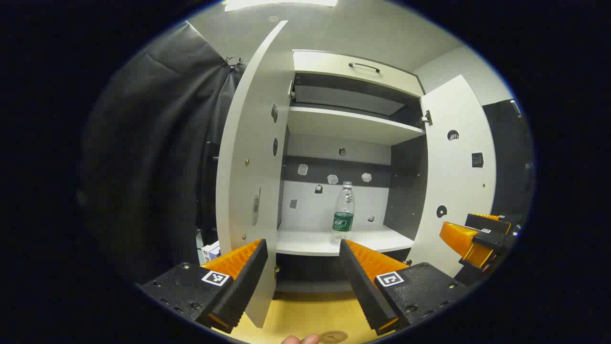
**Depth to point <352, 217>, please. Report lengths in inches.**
16.5 inches.

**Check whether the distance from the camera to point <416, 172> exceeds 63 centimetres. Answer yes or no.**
No.

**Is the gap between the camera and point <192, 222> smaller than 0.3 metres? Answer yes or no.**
No.

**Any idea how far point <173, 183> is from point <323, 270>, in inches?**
29.4 inches.

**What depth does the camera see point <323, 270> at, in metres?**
0.499 metres.

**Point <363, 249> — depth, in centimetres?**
11.6 centimetres.

